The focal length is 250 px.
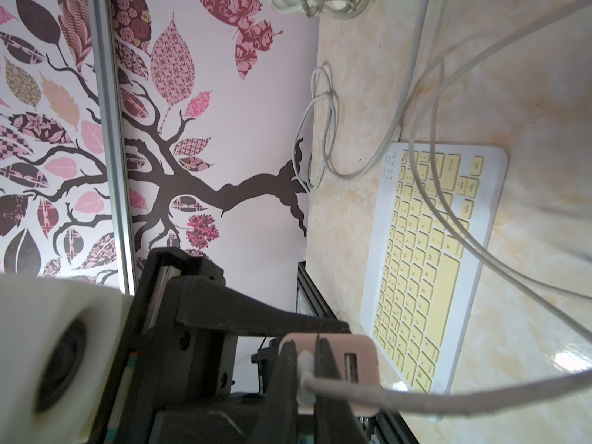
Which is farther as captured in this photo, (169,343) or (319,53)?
(319,53)

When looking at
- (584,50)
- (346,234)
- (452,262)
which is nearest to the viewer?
(584,50)

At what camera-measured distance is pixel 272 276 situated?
28.82 inches

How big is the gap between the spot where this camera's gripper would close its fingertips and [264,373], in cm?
32.3

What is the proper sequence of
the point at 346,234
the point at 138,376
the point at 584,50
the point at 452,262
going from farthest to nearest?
the point at 346,234
the point at 452,262
the point at 584,50
the point at 138,376

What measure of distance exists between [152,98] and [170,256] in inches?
21.86

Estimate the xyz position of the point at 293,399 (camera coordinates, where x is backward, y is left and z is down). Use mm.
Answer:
(-68, 0, 44)

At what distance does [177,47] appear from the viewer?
53.9 centimetres

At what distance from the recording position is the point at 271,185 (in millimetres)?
666

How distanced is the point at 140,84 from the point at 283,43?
337 millimetres

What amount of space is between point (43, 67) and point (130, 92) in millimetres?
151

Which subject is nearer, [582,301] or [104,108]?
[582,301]

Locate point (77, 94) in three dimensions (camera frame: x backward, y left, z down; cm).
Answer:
(-51.4, 45.1, -24.5)

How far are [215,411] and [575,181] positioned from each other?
0.220 meters

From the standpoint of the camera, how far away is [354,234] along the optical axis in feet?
1.318

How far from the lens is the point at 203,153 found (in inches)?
23.79

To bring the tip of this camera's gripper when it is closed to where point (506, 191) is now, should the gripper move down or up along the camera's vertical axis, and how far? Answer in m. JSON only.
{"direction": "up", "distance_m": 0.069}

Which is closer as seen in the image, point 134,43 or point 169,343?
point 169,343

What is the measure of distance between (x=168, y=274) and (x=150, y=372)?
0.043 metres

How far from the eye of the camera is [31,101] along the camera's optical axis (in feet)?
1.636

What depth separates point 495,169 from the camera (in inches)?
7.26

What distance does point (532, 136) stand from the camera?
16.2cm

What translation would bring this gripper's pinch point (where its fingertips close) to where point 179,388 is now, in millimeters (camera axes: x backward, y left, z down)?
(-18, 55, 22)

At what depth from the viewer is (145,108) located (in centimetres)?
55.2

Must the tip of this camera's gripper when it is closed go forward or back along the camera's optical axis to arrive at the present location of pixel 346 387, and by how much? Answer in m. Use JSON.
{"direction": "back", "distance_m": 0.025}

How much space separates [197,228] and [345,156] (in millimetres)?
417

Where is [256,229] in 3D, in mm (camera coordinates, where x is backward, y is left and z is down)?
(-685, 106, 17)
